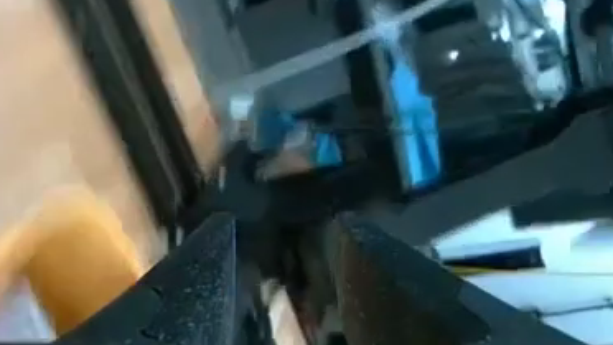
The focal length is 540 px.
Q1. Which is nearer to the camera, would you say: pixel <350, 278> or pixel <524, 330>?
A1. pixel <524, 330>

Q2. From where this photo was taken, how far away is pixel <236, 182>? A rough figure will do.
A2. 457 millimeters

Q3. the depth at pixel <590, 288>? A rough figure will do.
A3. 3028 millimeters

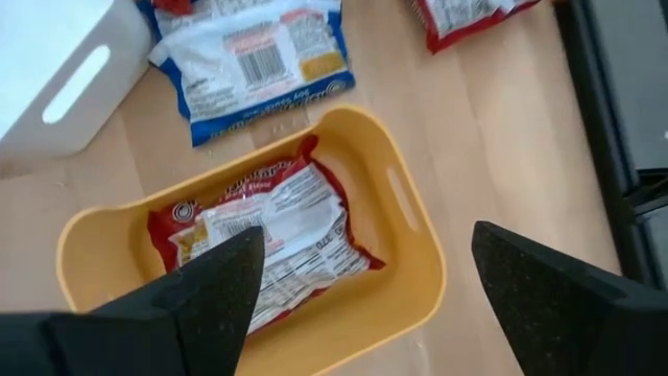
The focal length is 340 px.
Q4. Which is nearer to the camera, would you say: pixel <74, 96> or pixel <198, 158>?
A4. pixel <74, 96>

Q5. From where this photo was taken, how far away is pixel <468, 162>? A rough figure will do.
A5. 295 millimeters

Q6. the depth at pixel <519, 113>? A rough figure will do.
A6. 300 millimeters

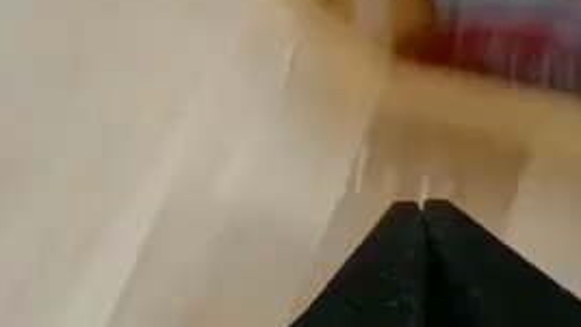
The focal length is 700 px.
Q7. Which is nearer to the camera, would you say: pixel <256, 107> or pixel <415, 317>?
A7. pixel <415, 317>

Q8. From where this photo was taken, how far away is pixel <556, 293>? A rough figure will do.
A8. 73 millimeters

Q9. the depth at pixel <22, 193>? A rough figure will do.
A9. 208 millimeters

